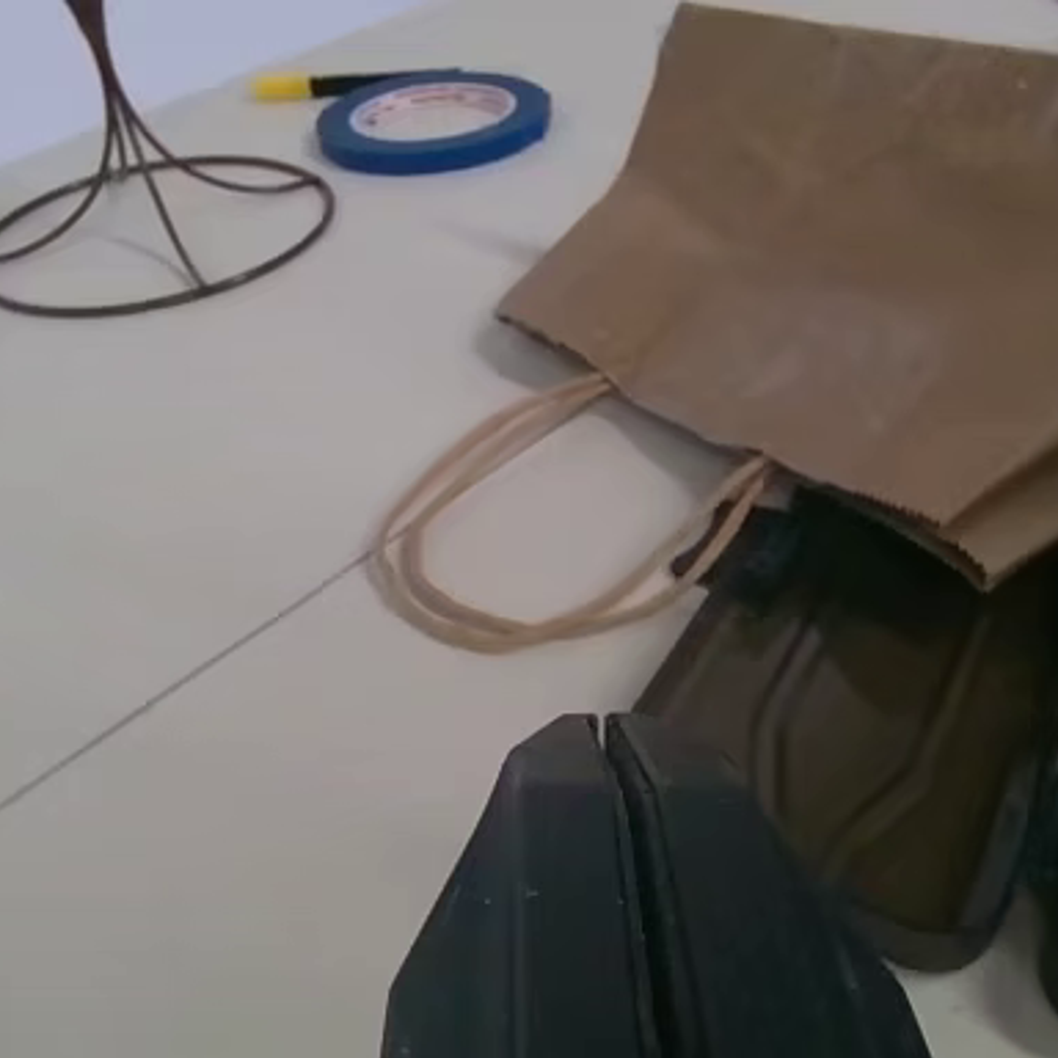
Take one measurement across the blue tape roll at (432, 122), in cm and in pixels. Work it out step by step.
Physical size ≈ 11.1 cm
Edges: (318, 133), (548, 112)
Size in pixels = √((548 − 318)² + (133 − 112)²) = 231 px
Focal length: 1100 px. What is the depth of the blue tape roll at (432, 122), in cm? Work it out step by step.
Distance from the camera = focal length × physical size / size in pixels = 1100 × 11.1 / 231 = 52.9 cm
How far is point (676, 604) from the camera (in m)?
0.274
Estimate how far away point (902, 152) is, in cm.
30.2
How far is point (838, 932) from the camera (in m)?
0.067
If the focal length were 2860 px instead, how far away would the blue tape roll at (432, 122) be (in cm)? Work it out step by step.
Distance from the camera = focal length × physical size / size in pixels = 2860 × 11.1 / 231 = 137.4 cm
